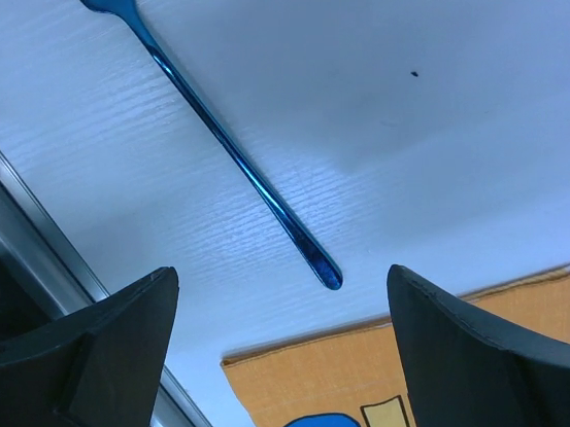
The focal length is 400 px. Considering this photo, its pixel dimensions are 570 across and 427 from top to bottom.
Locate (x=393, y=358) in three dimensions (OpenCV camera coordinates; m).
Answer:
(0.065, 0.087, 0.239)

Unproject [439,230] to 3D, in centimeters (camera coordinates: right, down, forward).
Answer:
(7.6, 0.9, 19.8)

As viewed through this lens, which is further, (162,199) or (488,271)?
(488,271)

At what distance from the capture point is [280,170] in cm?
18.1

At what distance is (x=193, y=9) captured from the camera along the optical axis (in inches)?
5.91

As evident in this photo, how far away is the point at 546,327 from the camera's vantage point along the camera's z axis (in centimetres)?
23.0

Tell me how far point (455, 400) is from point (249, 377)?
0.571 ft

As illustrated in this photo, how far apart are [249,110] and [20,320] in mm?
165

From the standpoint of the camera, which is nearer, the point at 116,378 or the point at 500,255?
the point at 116,378

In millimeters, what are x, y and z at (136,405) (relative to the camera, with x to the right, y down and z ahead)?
(-40, 52, 106)

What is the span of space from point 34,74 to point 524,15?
0.630ft

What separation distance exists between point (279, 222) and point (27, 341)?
0.415ft

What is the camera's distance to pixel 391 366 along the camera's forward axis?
0.242m

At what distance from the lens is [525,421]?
0.063 metres

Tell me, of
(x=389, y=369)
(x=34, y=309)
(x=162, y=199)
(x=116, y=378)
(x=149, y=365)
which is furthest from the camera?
(x=389, y=369)

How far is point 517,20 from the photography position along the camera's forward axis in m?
0.156

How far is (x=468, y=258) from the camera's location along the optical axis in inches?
8.12

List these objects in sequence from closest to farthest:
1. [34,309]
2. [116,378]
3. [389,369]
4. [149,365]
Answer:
[116,378], [149,365], [34,309], [389,369]

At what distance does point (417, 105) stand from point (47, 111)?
0.506 ft

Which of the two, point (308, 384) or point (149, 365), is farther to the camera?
point (308, 384)

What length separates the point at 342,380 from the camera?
247mm

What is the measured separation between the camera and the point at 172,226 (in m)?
0.193

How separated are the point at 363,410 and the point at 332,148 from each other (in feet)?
0.594
